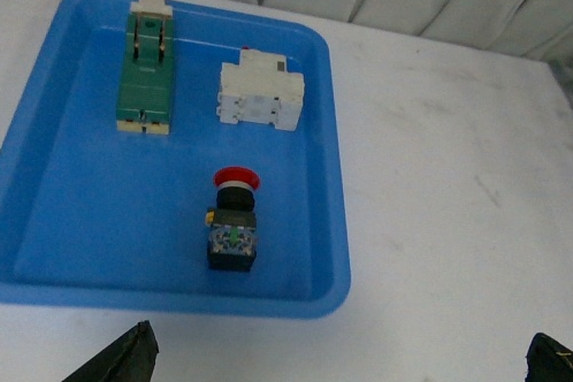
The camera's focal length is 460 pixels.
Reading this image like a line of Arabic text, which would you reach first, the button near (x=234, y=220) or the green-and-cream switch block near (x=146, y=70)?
the button

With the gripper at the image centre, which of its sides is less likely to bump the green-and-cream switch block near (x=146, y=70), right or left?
right

